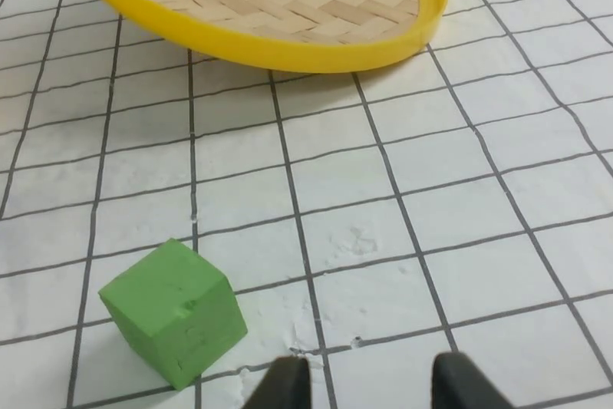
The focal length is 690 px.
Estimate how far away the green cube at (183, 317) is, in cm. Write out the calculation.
Actual size ≈ 4.7 cm
Opposite edges: (139, 261), (216, 360)
Size in the image = √((216 - 139)² + (360 - 261)²) = 125 px
Distance from the camera = focal length · actual size / size in the image = 690 · 4.7 / 125 = 25.9 cm
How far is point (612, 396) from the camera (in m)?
0.24
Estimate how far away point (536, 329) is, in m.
0.26
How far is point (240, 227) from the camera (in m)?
0.32
